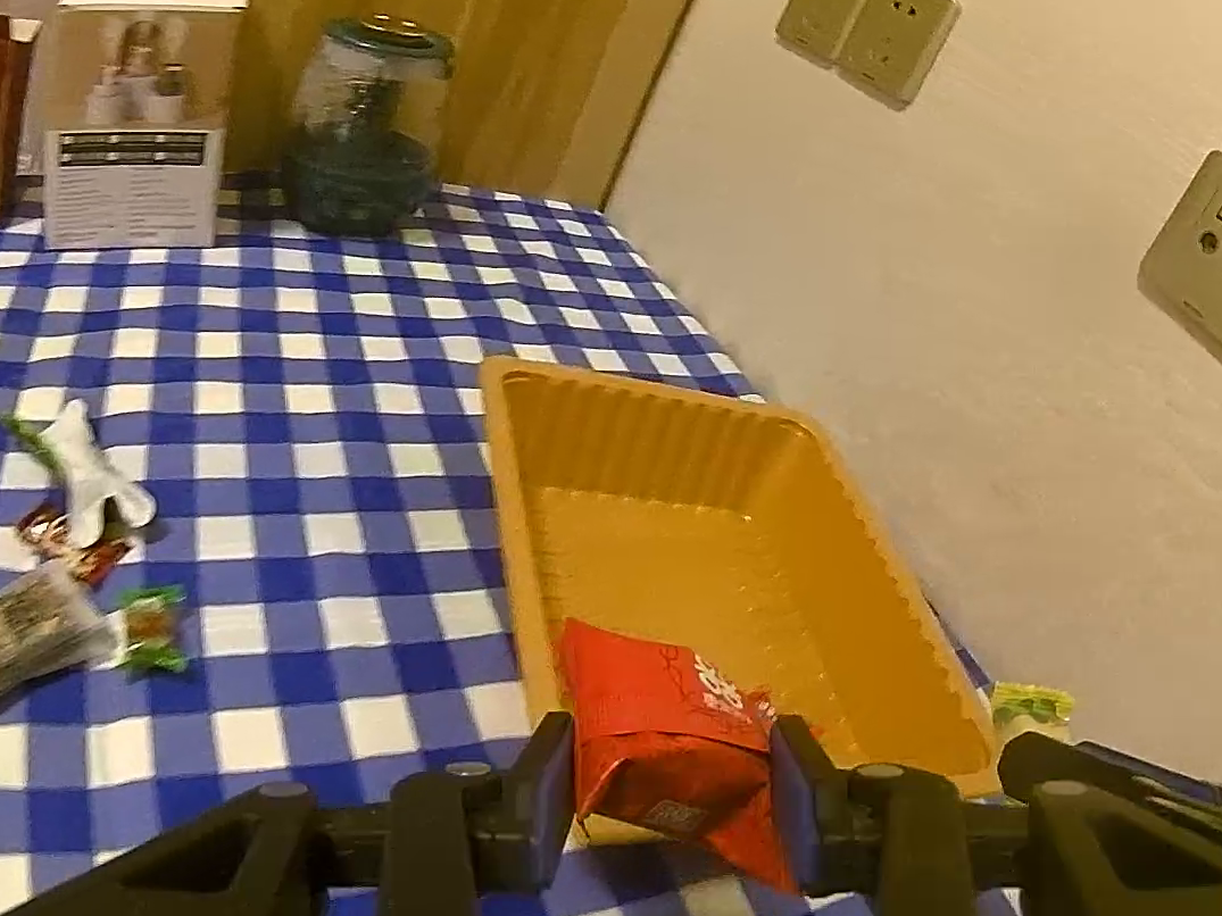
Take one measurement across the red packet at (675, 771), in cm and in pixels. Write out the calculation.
Actual span ≈ 3.2 cm
Edge pixels: (653, 830), (714, 668)
Span in the image = √((714 - 653)² + (830 - 668)²) = 173 px
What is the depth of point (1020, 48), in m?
0.439
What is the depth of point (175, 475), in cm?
37.2
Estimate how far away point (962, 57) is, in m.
0.476
